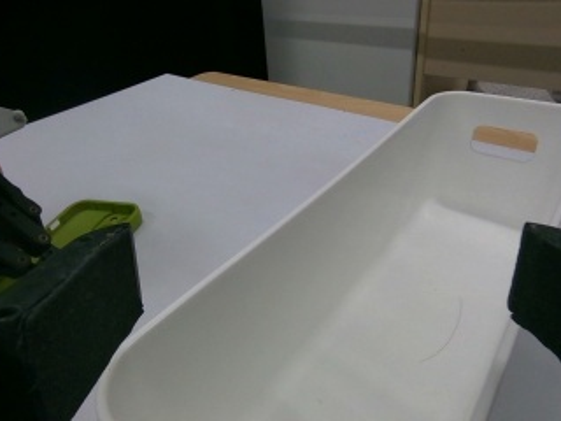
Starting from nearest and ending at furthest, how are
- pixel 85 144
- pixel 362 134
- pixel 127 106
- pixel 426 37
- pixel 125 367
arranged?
1. pixel 125 367
2. pixel 362 134
3. pixel 85 144
4. pixel 127 106
5. pixel 426 37

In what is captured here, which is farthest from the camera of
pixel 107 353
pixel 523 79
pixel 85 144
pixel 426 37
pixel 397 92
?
pixel 397 92

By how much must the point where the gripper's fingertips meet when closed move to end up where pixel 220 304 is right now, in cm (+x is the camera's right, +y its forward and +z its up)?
(-3.5, 3.7, -3.0)

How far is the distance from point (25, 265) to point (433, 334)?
251mm

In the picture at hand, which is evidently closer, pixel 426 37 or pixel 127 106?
pixel 127 106

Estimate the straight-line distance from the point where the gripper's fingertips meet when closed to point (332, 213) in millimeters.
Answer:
84

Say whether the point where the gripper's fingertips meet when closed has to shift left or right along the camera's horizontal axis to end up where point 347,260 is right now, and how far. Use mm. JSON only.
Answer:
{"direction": "right", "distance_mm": 29}

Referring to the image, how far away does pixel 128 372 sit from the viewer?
118 mm

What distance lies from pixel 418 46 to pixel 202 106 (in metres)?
1.130

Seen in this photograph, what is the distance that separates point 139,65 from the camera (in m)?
1.292

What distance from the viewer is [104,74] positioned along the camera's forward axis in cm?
121.2

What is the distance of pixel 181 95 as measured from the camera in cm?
62.1

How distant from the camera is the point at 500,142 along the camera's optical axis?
1.390 ft

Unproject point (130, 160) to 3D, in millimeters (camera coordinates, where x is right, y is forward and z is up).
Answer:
(-175, 448, 59)

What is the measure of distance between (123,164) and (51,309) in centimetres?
41.3

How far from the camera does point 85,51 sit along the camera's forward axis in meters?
1.147

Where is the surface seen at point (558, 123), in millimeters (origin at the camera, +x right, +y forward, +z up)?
(172, 231, 54)

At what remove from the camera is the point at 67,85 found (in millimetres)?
1140

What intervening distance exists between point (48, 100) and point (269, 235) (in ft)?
3.976

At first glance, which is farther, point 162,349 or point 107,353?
point 162,349

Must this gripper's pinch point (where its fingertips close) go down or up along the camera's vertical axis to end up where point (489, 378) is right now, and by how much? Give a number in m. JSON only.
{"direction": "down", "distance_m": 0.041}

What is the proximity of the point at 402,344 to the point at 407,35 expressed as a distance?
142.8cm

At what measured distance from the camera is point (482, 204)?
0.285 meters

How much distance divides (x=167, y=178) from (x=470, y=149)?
11.33 inches

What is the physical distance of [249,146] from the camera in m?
0.443

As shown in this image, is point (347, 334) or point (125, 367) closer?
point (125, 367)

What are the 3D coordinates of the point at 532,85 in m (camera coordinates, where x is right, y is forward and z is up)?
(0.844, 1.249, 0.421)
